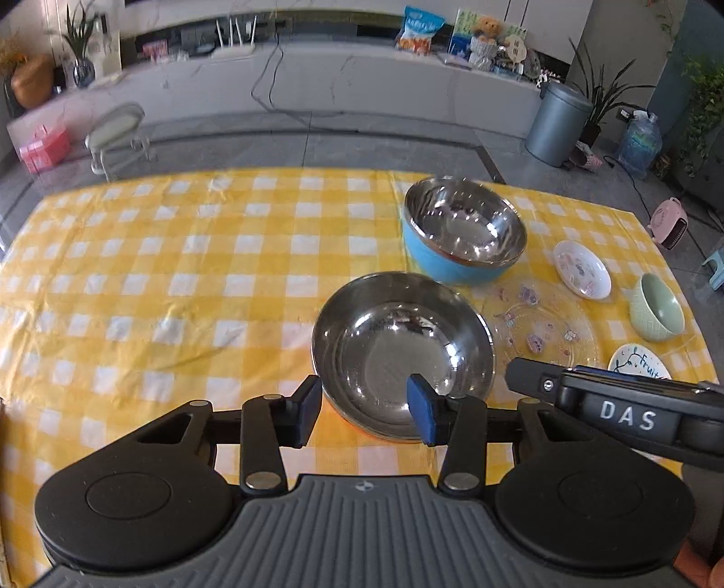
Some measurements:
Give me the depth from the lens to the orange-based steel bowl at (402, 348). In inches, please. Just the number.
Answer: 10
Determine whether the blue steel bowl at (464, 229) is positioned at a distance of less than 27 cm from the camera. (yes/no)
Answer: no
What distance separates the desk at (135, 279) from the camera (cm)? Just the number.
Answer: 31
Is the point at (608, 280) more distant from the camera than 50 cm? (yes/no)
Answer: no
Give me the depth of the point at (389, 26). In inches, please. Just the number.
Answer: 50
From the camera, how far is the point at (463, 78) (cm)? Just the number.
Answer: 128
